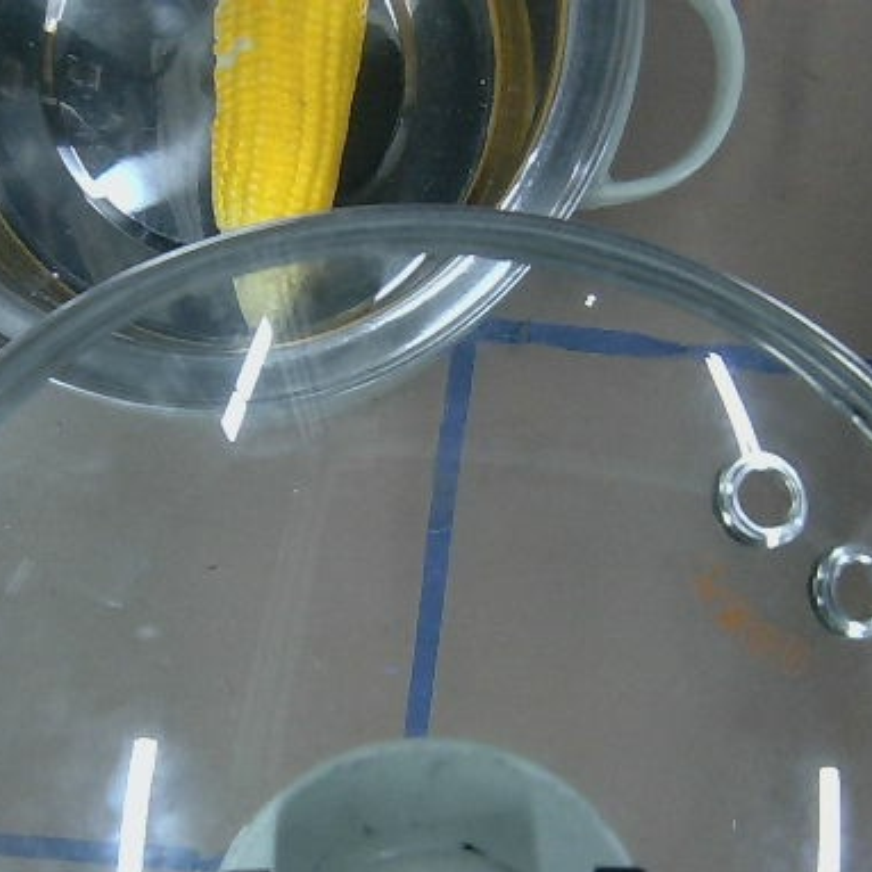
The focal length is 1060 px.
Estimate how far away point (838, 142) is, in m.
0.426
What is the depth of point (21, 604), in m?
0.392
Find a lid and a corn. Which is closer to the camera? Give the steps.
Lid: pixel (609, 524), depth ≈ 44.2 cm
Corn: pixel (285, 51), depth ≈ 32.1 cm
Compare the depths: 32.1 < 44.2
Answer: corn
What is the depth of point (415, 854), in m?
0.148
